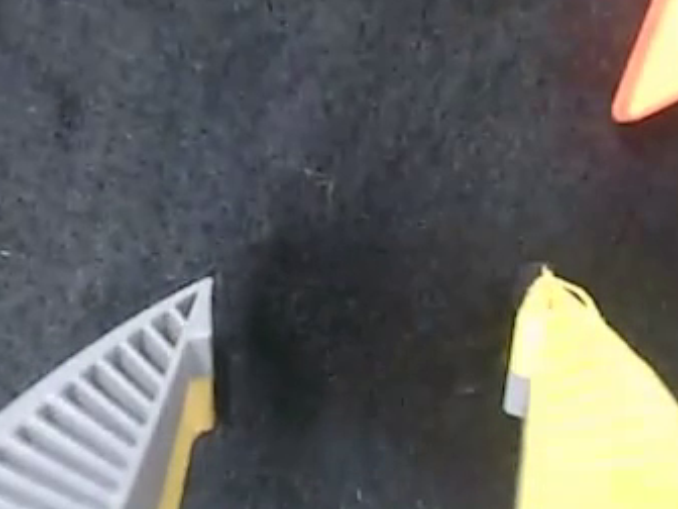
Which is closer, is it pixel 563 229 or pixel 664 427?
pixel 664 427

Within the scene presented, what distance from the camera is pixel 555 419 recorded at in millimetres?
102

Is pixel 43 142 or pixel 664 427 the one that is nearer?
pixel 664 427

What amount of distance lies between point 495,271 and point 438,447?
2.6 centimetres

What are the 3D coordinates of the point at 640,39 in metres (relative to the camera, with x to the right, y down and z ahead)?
(0.039, -0.028, 0.120)

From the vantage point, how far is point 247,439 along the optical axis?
132mm

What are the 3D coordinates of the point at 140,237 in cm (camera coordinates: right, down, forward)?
(-2.8, -0.2, 12.8)

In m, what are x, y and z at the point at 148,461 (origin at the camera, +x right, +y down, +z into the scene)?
(-0.020, 0.021, 0.096)

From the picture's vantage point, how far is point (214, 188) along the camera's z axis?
4.98 inches

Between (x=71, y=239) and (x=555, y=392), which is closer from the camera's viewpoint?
(x=555, y=392)

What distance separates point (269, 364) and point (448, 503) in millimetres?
31

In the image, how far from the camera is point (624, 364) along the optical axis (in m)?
0.109

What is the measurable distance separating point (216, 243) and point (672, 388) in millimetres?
64

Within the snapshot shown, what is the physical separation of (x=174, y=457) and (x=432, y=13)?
65mm

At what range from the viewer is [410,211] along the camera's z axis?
12.6 centimetres

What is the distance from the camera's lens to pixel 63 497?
0.088m

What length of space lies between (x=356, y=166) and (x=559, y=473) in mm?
49

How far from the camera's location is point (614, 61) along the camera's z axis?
0.399 feet

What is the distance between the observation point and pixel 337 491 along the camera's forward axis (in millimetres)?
133

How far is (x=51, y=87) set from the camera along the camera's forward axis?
0.410ft

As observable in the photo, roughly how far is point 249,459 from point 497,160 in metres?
0.054
